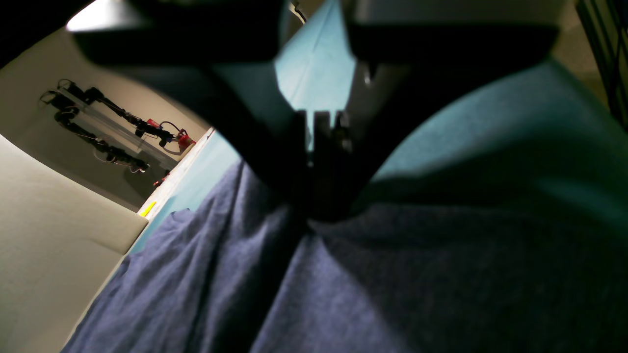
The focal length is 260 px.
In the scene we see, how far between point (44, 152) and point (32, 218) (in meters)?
3.194

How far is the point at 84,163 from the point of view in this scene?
9.658 feet

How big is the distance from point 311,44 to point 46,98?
1560mm

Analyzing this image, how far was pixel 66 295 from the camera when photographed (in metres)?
0.530

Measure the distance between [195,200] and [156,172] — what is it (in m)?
1.467

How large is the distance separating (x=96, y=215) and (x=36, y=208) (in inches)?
4.23

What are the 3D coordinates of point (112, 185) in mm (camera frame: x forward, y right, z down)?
(2985, -2261, 93)

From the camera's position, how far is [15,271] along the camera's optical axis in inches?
19.01

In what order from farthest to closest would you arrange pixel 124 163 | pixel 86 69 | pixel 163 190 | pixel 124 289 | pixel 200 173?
pixel 86 69 > pixel 124 163 > pixel 163 190 > pixel 200 173 > pixel 124 289

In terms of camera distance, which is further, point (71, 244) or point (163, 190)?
point (163, 190)

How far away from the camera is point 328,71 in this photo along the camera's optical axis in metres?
0.255

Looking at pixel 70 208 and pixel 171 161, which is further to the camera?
pixel 171 161

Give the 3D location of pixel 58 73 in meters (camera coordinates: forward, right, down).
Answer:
(2.915, -2.853, -1.164)

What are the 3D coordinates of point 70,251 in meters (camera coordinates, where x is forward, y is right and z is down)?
(0.555, -0.512, 0.159)

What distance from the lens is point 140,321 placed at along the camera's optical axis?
0.206 metres

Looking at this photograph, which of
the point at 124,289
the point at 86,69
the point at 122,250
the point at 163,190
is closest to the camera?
the point at 124,289

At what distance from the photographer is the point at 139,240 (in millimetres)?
526

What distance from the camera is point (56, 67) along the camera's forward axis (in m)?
2.900

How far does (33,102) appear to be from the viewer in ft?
8.939

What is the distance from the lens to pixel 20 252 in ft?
1.630

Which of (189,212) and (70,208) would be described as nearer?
(189,212)

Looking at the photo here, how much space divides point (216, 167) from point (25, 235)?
454 millimetres

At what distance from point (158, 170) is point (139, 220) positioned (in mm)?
1074
